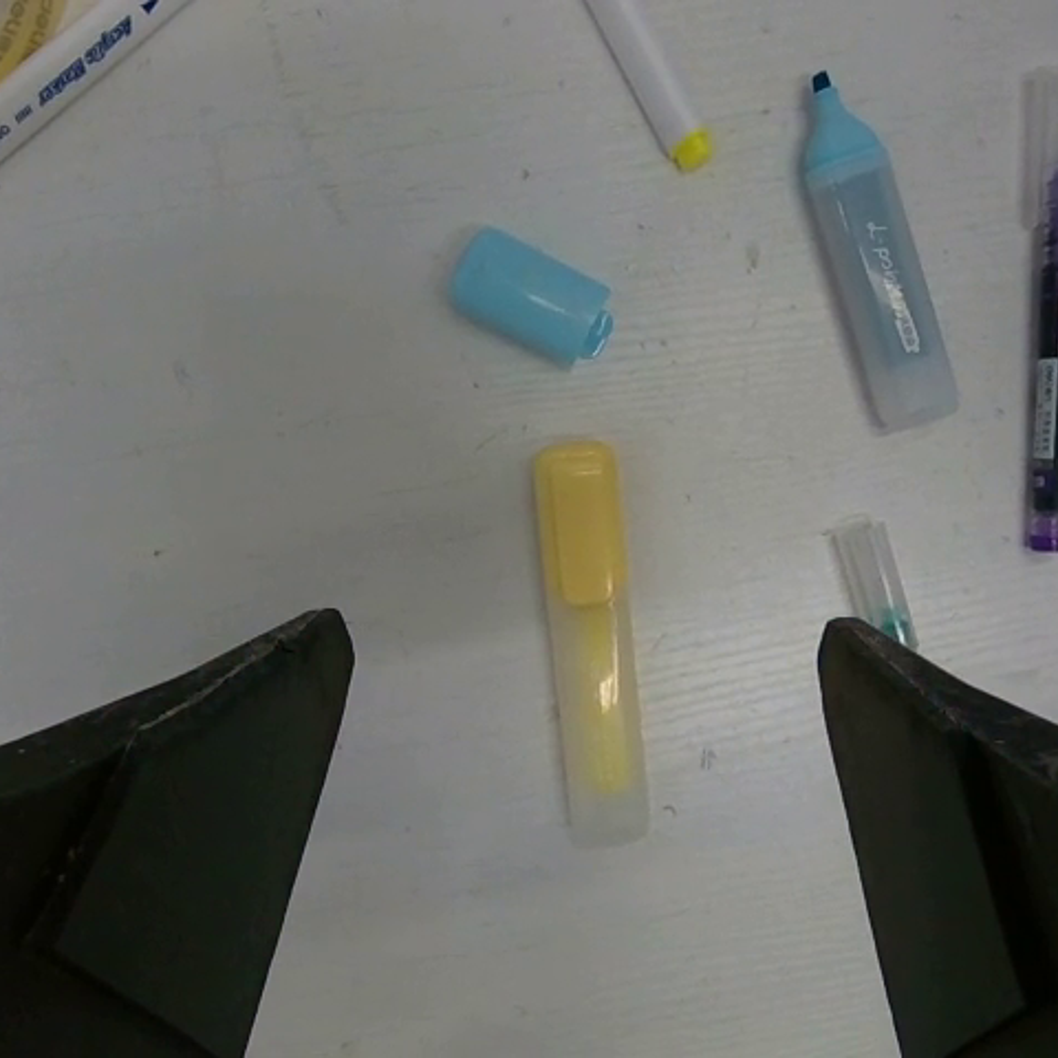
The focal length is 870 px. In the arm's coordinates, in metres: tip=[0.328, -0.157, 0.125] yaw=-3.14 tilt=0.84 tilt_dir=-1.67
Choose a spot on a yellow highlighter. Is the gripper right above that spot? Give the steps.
Yellow highlighter: pixel (576, 474)
Going straight down, the gripper lands at: (560, 581)
Offset right in the image ≈ 0.005 m
Offset up in the image ≈ 0.030 m
Image right, in the arm's axes = (cos(yaw), sin(yaw)) = (cos(-3.14), sin(-3.14)) = (-1.000, -0.002)
Image up, in the arm's axes = (-sin(yaw), cos(yaw)) = (0.002, -1.000)
Move = offset right * image right + offset up * image up = 0.005 * (-1.000, -0.002) + 0.030 * (0.002, -1.000) = (-0.005, -0.030) m
New position = tip + move = (0.328, -0.157) + (-0.005, -0.030) = (0.323, -0.187) m
Distance to move = sqrt((-0.005)^2 + (-0.030)^2) = 0.030 m
Lined up (within 0.02 m)? 0.030 >= 0.02, so no
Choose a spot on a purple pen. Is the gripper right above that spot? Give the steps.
Purple pen: pixel (1056, 93)
Going straight down, the gripper lands at: (560, 581)
Offset right in the image ≈ 0.147 m
Offset up in the image ≈ 0.144 m
Image right, in the arm's axes = (cos(yaw), sin(yaw)) = (cos(-3.14), sin(-3.14)) = (-1.000, -0.002)
Image up, in the arm's axes = (-sin(yaw), cos(yaw)) = (0.002, -1.000)
Move = offset right * image right + offset up * image up = 0.147 * (-1.000, -0.002) + 0.144 * (0.002, -1.000) = (-0.147, -0.144) m
New position = tip + move = (0.328, -0.157) + (-0.147, -0.144) = (0.181, -0.301) m
Distance to move = sqrt((-0.147)^2 + (-0.144)^2) = 0.206 m
Lined up (within 0.02 m)? 0.206 >= 0.02, so no
